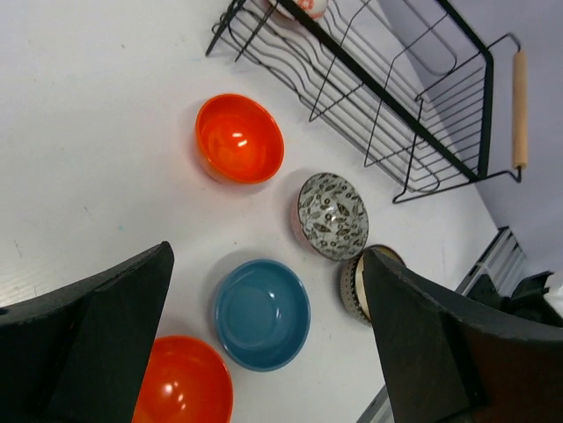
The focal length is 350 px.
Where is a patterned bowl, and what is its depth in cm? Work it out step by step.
Position in the image: (329, 220)
Edges: (297, 199), (367, 234)
Span in pixels = √((367 − 297)² + (234 − 199)²) = 78 px
Actual span ≈ 10.6 cm
Depth = focal length × actual span / span in pixels = 350 × 10.6 / 78 = 47.6 cm
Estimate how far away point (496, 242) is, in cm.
76.0
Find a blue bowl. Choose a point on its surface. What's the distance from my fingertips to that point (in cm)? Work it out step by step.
Where the fingertips would meet: at (266, 254), depth ≈ 14.9 cm
Blue bowl: at (262, 312), depth ≈ 40.5 cm
Ahead = object depth − fingertip depth = 40.5 − 14.9 = 25.6 cm
Right of the fingertips ≈ -1.5 cm
Down from the fingertips ≈ 9.8 cm
Total distance = √(ahead² + right² + down²) = √(25.6² + (-1.5)² + 9.8²) = 27.5 cm
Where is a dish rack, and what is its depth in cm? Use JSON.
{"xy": [405, 92], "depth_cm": 70.7}
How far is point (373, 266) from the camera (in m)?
0.13
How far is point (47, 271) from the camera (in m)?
0.31
